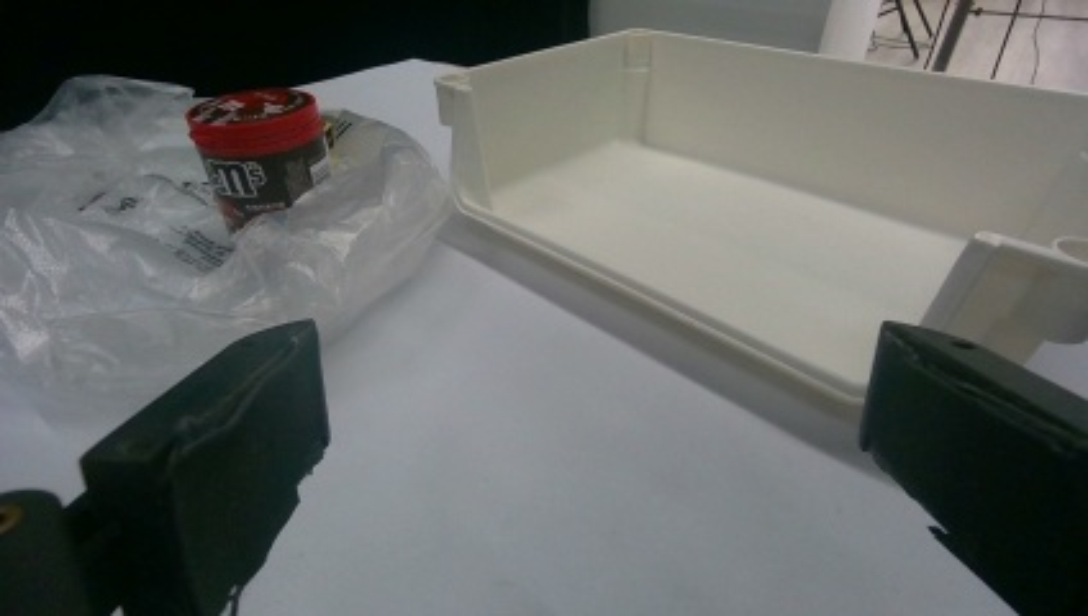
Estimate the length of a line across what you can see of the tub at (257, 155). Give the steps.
Physical size ~ 6.5 cm
Opposite edges: (207, 170), (325, 120)
Apparent size = sqrt((325 - 207)**2 + (170 - 120)**2) = 128 px
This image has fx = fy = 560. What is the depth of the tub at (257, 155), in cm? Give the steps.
Distance = focal length * physical size / apparent size = 560 * 6.5 / 128 = 28.4 cm
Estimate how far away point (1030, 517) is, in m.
0.059
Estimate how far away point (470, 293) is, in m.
0.280
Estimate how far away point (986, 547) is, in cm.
6.4
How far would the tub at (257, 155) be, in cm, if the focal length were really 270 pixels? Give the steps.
Distance = focal length * physical size / apparent size = 270 * 6.5 / 128 = 13.7 cm
